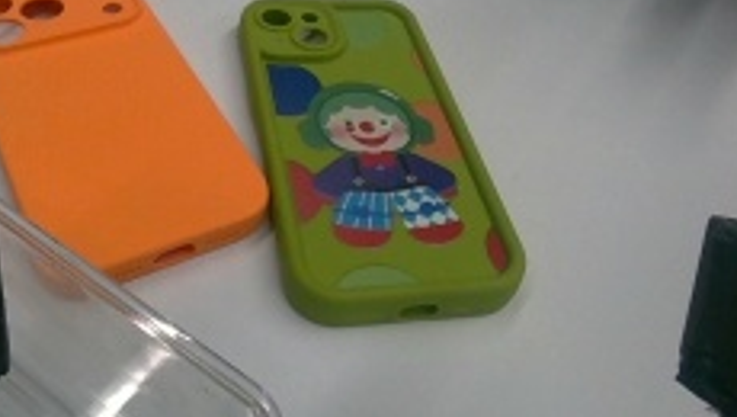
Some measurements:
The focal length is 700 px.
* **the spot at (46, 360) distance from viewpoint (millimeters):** 183
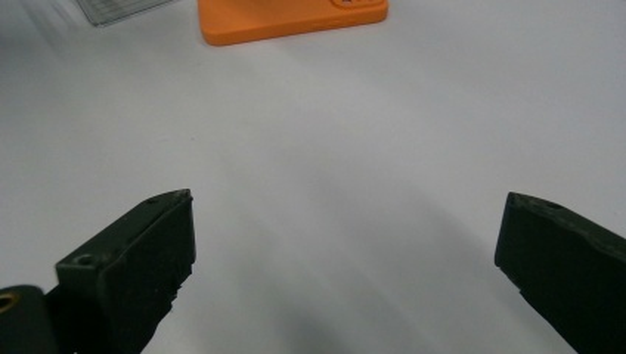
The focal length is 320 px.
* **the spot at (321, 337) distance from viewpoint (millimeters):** 128
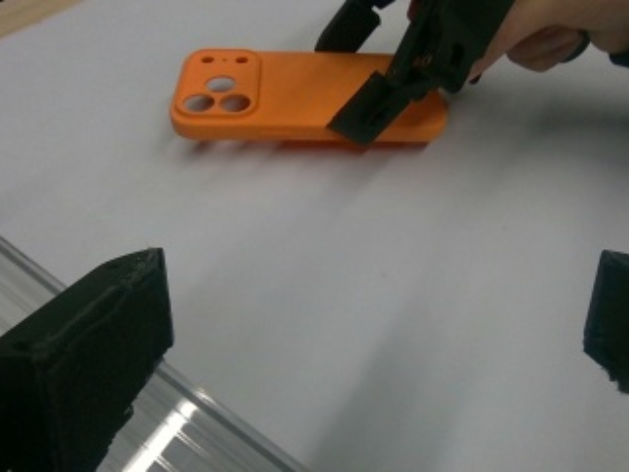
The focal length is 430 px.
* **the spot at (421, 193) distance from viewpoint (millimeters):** 237
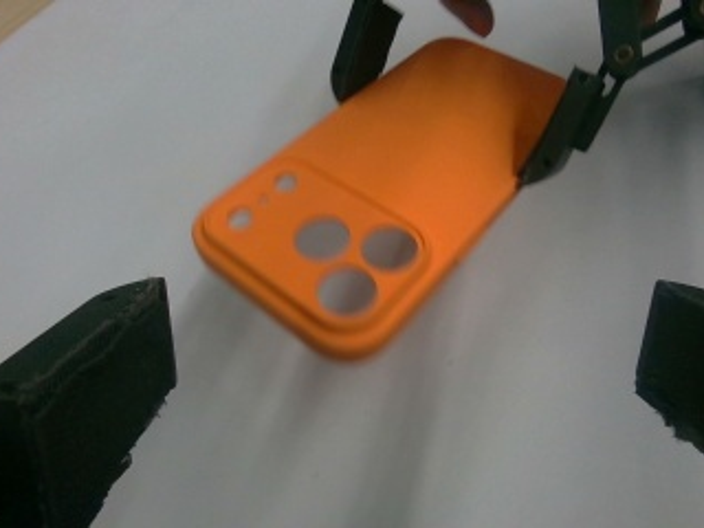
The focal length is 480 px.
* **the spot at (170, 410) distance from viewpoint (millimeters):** 203
